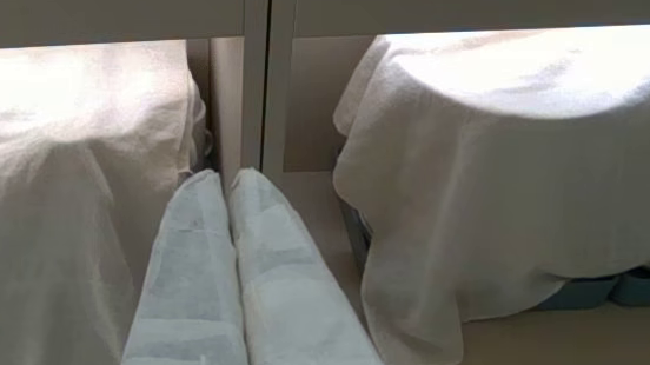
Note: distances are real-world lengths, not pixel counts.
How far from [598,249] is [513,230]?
0.100m

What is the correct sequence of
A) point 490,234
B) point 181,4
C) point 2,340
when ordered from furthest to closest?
1. point 490,234
2. point 2,340
3. point 181,4

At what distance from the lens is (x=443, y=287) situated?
0.810 meters

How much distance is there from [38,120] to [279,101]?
29.2 centimetres

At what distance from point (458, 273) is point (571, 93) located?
0.197 meters

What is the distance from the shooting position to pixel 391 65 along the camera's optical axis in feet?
2.575

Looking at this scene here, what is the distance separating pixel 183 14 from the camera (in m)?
0.493

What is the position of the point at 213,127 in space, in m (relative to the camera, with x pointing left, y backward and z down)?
(0.116, -0.799, -0.057)

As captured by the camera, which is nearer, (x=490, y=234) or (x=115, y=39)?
(x=115, y=39)

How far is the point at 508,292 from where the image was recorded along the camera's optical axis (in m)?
0.840

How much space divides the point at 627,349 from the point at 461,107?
330 millimetres

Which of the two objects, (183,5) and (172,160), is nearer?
(183,5)

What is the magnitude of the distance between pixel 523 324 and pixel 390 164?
8.96 inches

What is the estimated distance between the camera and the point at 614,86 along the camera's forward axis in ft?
2.565

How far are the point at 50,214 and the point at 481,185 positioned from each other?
1.337 ft

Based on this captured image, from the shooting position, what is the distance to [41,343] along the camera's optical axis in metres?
0.714

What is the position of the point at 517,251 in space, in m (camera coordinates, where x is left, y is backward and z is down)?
(-0.185, -0.812, 0.069)

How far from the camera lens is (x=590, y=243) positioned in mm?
831

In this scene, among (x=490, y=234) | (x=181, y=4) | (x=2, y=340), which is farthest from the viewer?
(x=490, y=234)

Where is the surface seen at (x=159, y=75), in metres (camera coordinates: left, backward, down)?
(0.170, -0.784, -0.110)

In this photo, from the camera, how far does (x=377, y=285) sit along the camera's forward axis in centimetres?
84.3

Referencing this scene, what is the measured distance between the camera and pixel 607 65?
31.53 inches
